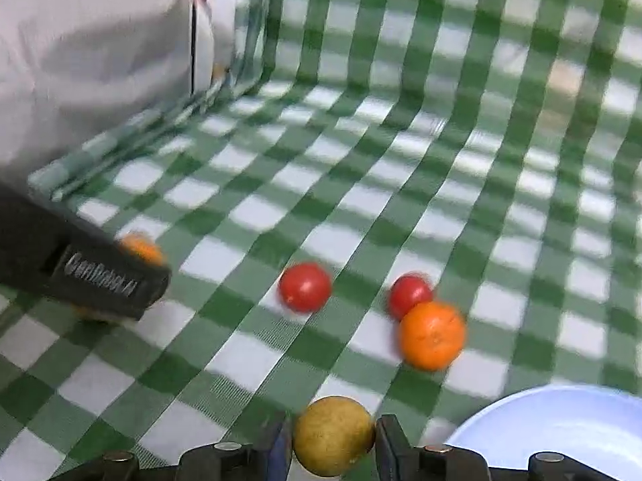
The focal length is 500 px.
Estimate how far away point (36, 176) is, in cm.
32.6
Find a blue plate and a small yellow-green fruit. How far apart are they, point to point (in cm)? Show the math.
Blue plate: at (608, 422), depth ~ 24.4 cm
Small yellow-green fruit: at (333, 437), depth ~ 13.5 cm
Difference in the image plane ~ 15.5 cm
Depth difference = 24.4 - 13.5 = 10.9 cm
Total distance = sqrt(difference in the image plane**2 + depth difference**2) = sqrt(15.5**2 + 10.9**2) = 18.9 cm
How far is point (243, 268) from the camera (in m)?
0.324
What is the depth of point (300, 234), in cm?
35.3
